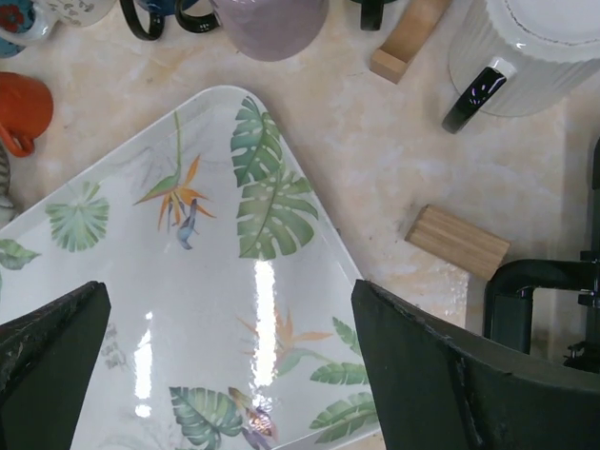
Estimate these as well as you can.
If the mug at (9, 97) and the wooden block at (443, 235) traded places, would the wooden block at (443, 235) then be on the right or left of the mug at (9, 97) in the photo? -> left
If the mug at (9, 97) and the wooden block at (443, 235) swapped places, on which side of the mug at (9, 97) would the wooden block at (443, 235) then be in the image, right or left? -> left
